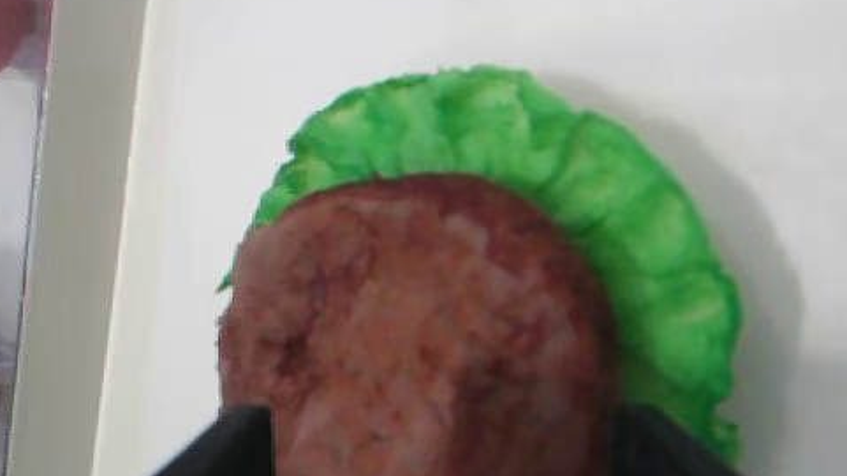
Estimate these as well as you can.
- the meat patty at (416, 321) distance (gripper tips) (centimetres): 3
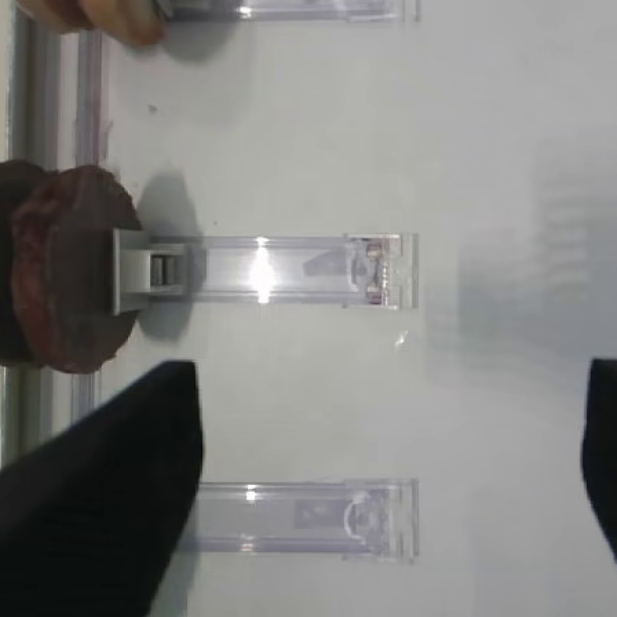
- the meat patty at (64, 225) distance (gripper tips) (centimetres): 20
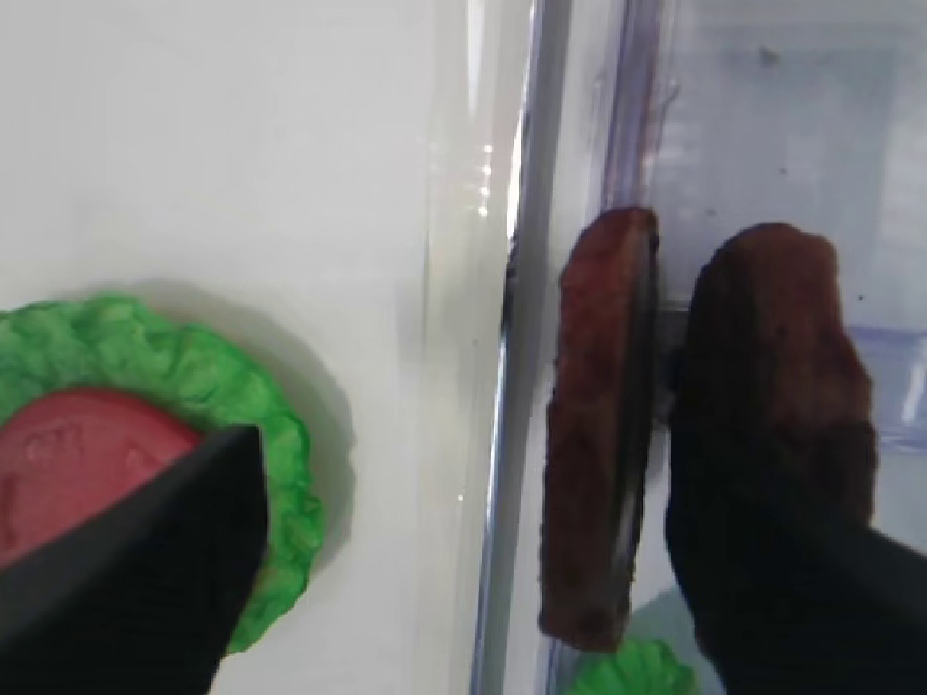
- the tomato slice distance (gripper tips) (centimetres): 13
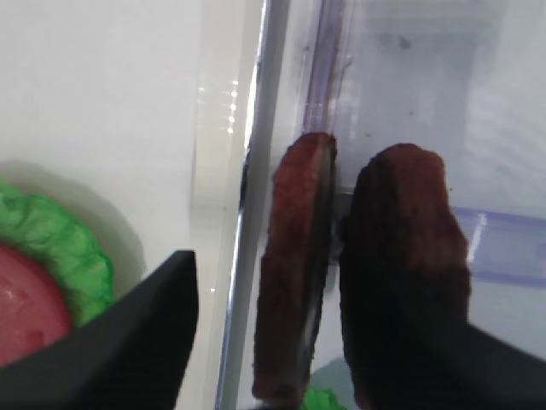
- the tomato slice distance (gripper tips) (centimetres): 12
